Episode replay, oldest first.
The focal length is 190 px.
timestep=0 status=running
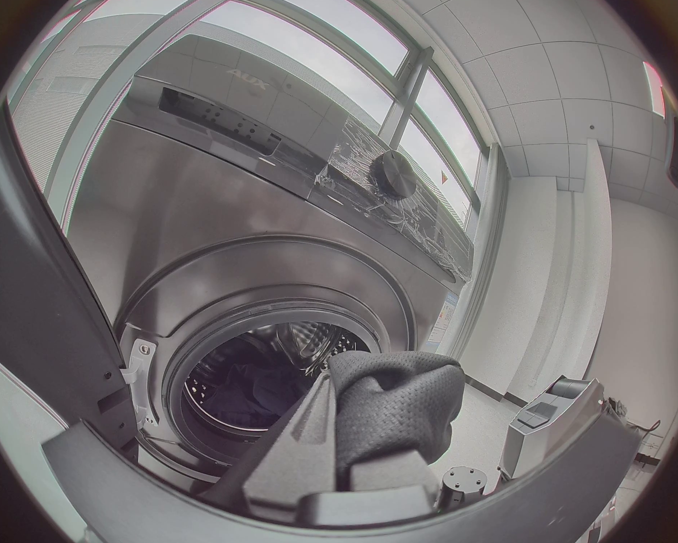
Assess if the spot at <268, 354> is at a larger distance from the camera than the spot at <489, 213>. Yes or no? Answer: no
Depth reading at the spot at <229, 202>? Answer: ~5 inches
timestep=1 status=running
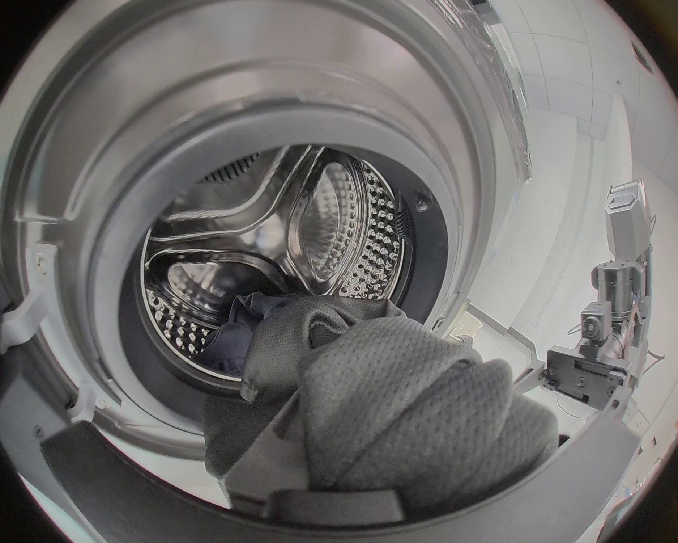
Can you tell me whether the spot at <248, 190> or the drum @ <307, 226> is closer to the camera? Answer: the spot at <248, 190>
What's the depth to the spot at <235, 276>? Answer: ~14 inches
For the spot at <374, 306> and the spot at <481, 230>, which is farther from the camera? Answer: the spot at <481, 230>
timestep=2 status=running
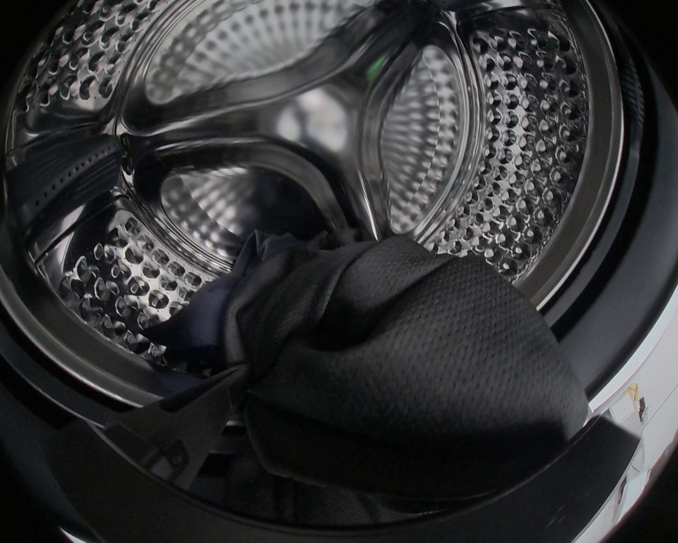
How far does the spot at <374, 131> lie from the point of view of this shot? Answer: ~7 inches
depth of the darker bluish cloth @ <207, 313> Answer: ~5 inches
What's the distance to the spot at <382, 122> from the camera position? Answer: ~7 inches
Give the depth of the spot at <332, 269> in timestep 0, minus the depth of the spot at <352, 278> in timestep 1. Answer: -11 inches
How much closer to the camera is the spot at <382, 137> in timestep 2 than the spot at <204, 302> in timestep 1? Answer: 7 inches
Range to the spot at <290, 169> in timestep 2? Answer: ~7 inches
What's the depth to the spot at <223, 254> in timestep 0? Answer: ~6 inches
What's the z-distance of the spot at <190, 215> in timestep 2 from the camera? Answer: ~8 inches
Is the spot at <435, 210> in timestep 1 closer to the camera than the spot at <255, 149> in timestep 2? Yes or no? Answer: yes
